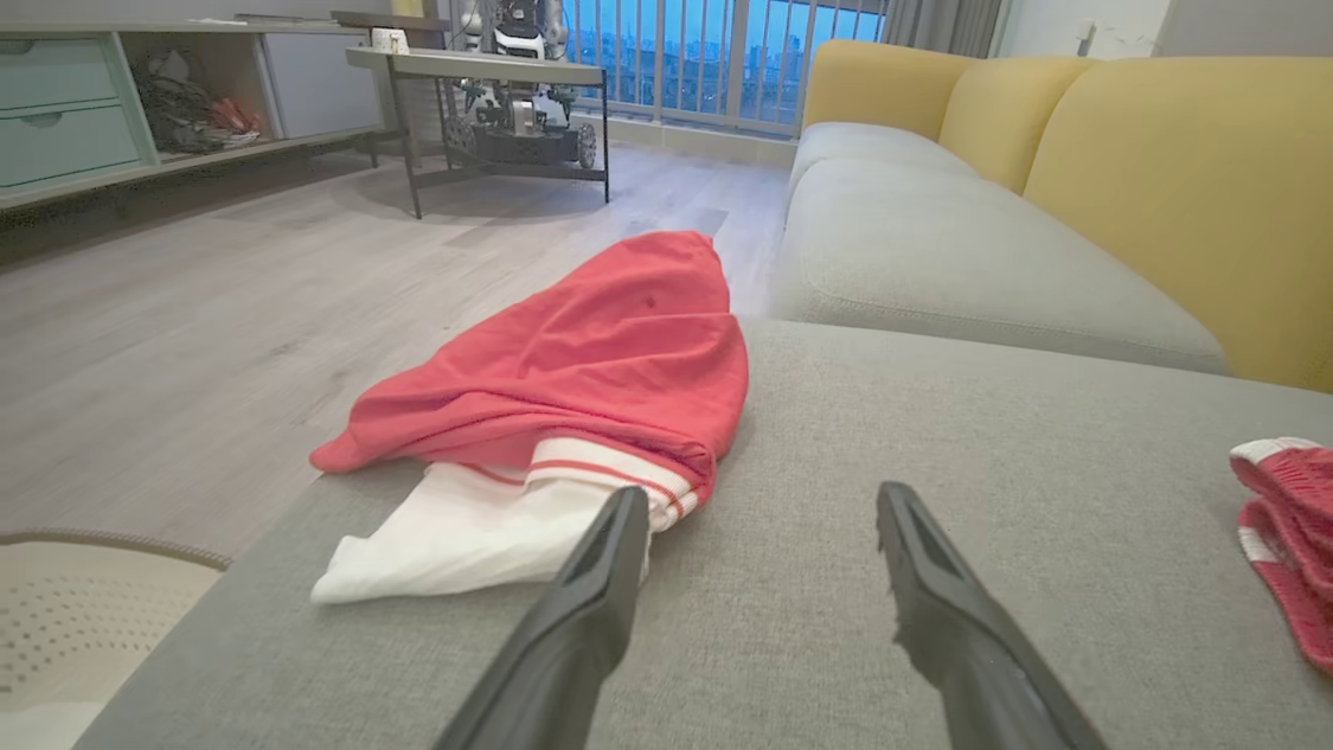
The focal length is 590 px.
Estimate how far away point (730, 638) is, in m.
0.224
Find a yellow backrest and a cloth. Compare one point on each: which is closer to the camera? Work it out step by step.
Yellow backrest: pixel (1293, 185), depth ~ 66.6 cm
Cloth: pixel (571, 404), depth ~ 27.9 cm
Comparison: 27.9 < 66.6
Answer: cloth
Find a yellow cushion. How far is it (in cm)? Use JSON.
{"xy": [1008, 90], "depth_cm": 167.2}
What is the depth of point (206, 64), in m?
1.750
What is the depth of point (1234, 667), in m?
0.226
